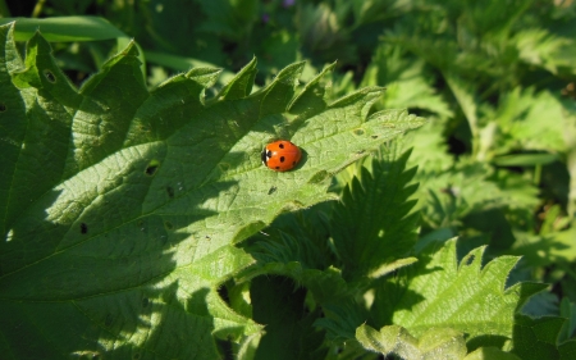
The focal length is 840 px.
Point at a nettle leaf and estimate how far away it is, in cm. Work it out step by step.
Pixel: (455, 296)
Endpoints: (376, 295), (544, 287)
Apparent size = sqrt((544 - 376)**2 + (295 - 287)**2) = 168 px
Real size ~ 3.1 cm
Distance from the camera = focal length * real size / apparent size = 840 * 3.1 / 168 = 15.5 cm
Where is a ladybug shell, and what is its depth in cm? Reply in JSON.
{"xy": [280, 155], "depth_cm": 15.4}
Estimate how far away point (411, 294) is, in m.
0.162
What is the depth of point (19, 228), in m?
0.151
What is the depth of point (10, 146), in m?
0.150
